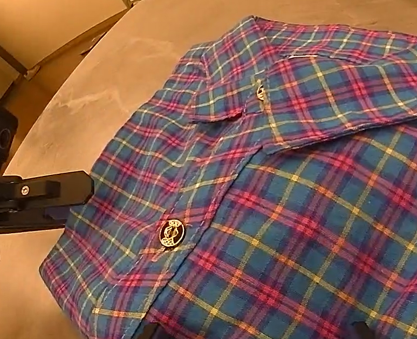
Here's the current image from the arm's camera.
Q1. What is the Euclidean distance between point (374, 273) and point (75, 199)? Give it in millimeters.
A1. 167

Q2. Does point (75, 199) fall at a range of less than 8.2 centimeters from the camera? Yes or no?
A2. no

